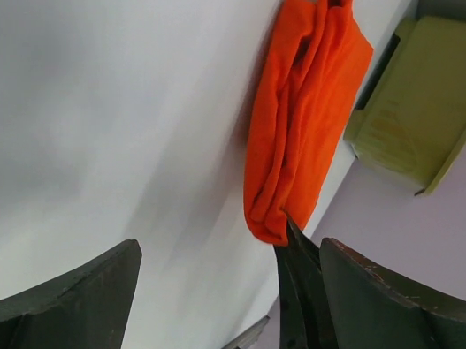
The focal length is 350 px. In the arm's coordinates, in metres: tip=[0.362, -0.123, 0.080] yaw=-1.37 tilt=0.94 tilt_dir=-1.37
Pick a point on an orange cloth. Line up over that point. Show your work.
Orange cloth: at (318, 59)
Where the gripper would land: (115, 174)
Error right in the picture ≈ 0.166 m
Error up in the picture ≈ -0.002 m
Picture right, in the arm's axes = (cos(yaw), sin(yaw)) = (cos(-1.37), sin(-1.37)) = (0.199, -0.980)
Picture up, in the arm's axes = (-sin(yaw), cos(yaw)) = (0.980, 0.199)
Move = error right · picture right + error up · picture up = 0.166 · (0.199, -0.980) + (-0.002) · (0.980, 0.199) = (0.031, -0.163) m
New position = tip + move = (0.362, -0.123) + (0.031, -0.163) = (0.393, -0.286) m
Length of the move = √(0.031² + (-0.163)²) = 0.166 m
Lined up before moving (within 0.02 m)? 0.166 ≥ 0.02, so no
